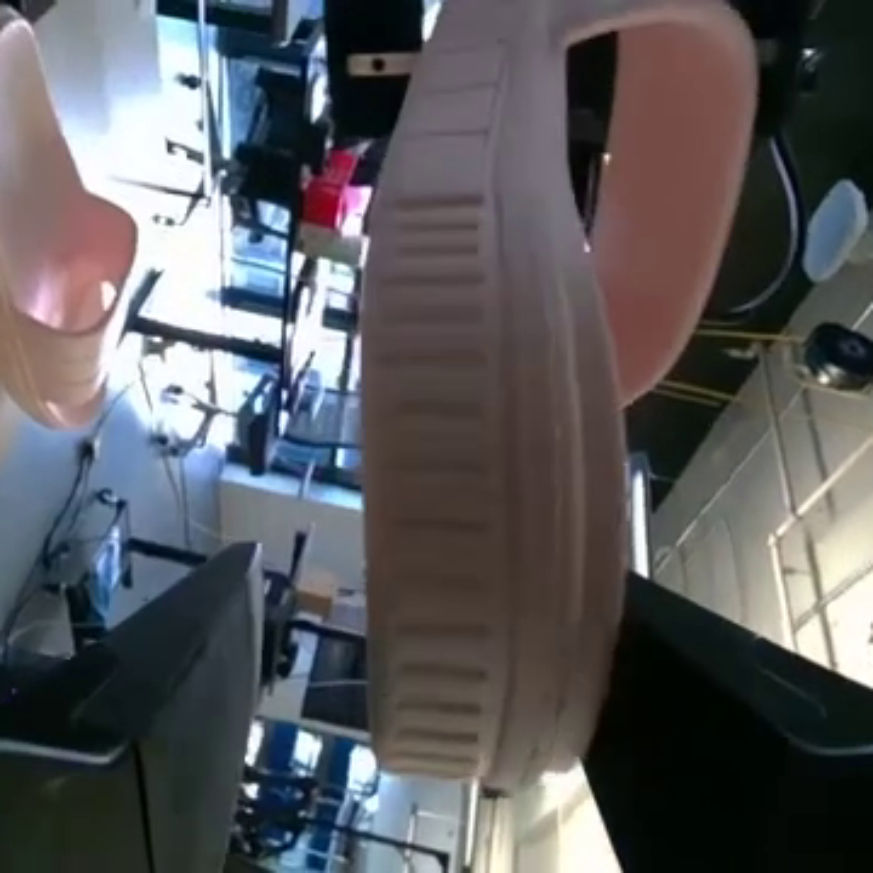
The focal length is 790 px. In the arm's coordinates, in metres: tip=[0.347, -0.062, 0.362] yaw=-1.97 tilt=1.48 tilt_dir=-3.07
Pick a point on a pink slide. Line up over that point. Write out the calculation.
Pink slide: pixel (44, 241)
Spot straight below the gripper: left of the image
Gap right in the image ≈ 0.128 m
Gap up in the image ≈ -0.300 m
Image right, in the arm's axes = (cos(yaw), sin(yaw)) = (cos(-1.97), sin(-1.97)) = (-0.389, -0.921)
Image up, in the arm's axes = (-sin(yaw), cos(yaw)) = (0.921, -0.389)
Move = gap right × image right + gap up × image up = 0.128 × (-0.389, -0.921) + (-0.300) × (0.921, -0.389) = (-0.326, -0.001) m
Target = tip + move = (0.347, -0.062) + (-0.326, -0.001) = (0.021, -0.063) m
Distance to move = √((-0.326)² + (-0.001)²) = 0.326 m
Lined up already (within 0.02 m)? 0.326 ≥ 0.02, so no
